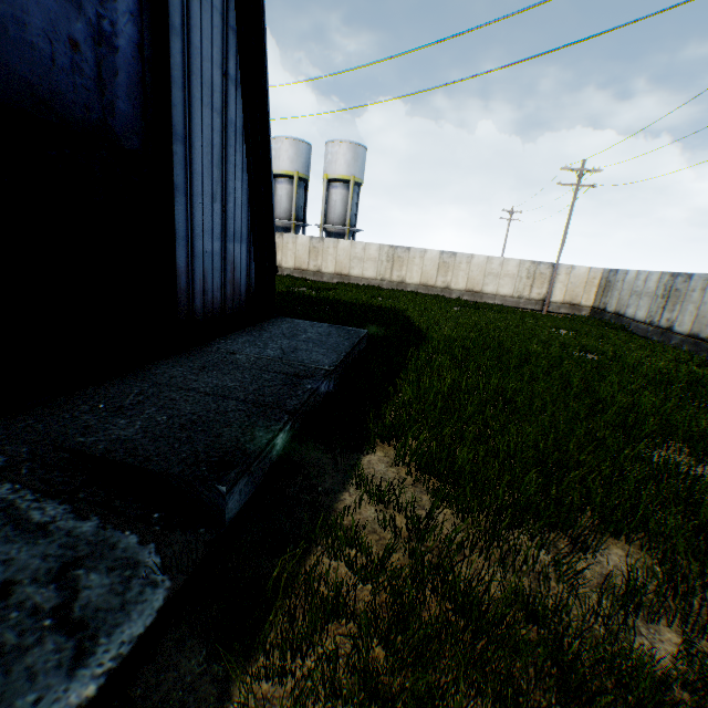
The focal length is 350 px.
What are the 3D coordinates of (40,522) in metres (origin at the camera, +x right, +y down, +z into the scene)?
(-2.76, 1.48, 3.11)

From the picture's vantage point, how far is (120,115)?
5473 mm

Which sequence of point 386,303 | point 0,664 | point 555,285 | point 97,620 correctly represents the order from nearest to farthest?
1. point 0,664
2. point 97,620
3. point 386,303
4. point 555,285

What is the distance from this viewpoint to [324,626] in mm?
2916

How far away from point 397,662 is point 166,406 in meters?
4.07

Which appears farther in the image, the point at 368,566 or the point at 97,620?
the point at 368,566

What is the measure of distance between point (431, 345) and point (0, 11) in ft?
35.7

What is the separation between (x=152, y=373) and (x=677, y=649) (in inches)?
285

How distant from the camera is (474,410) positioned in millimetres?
6926

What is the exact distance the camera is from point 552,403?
798cm

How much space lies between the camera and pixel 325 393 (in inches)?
278

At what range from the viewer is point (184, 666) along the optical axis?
262 centimetres

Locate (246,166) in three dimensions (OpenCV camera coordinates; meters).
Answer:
(-2.79, -4.85, 9.16)

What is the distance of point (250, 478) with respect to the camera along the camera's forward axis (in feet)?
13.5

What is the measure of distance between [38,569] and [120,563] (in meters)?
0.55

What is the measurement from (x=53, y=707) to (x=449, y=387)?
7338mm

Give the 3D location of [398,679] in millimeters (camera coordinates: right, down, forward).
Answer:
(340, 2473, 2688)

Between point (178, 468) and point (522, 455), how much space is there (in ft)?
15.8

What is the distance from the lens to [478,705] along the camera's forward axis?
259 centimetres

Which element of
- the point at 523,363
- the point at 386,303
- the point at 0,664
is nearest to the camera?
the point at 0,664

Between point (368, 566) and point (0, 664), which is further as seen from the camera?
point (368, 566)

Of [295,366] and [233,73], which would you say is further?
[233,73]

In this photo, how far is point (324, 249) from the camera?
99.2ft
